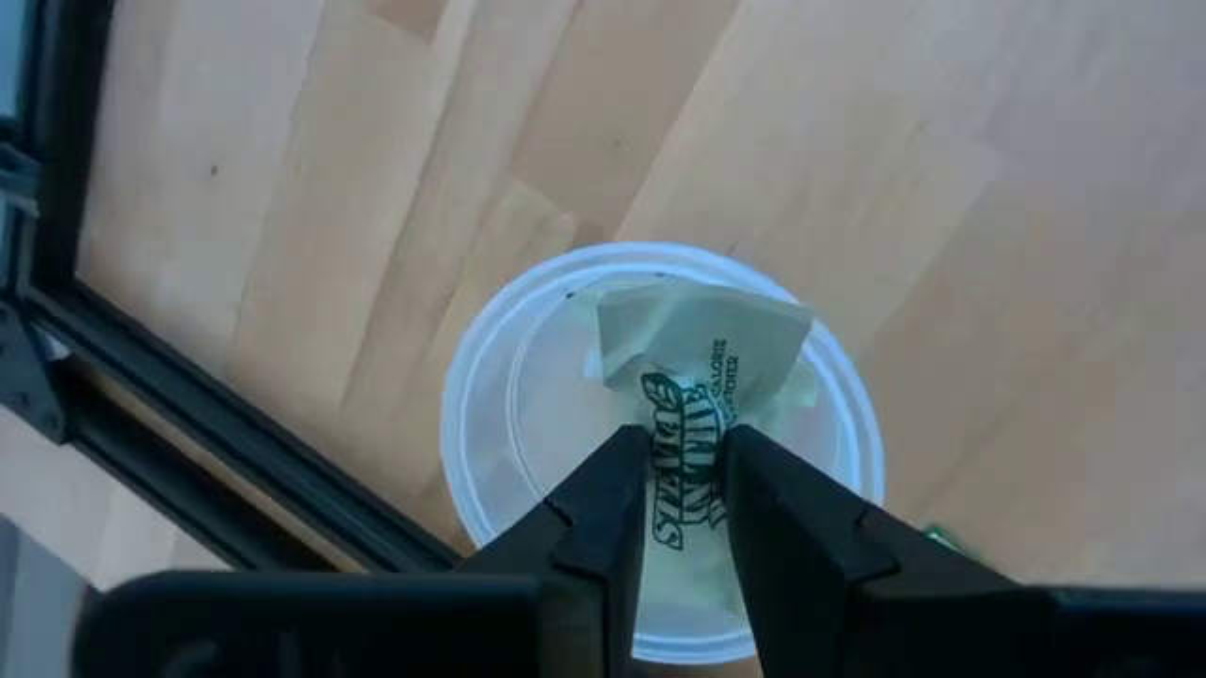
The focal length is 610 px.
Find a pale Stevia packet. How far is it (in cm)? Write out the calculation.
Location: (701, 341)
Edges: (703, 285), (720, 608)
Apparent size = sqrt((720 - 703)**2 + (608 - 285)**2) = 323 px
True size ~ 5.7 cm
Depth = focal length * true size / apparent size = 610 * 5.7 / 323 = 10.8 cm
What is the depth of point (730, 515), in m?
0.10
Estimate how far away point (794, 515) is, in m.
0.07
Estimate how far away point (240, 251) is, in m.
0.27
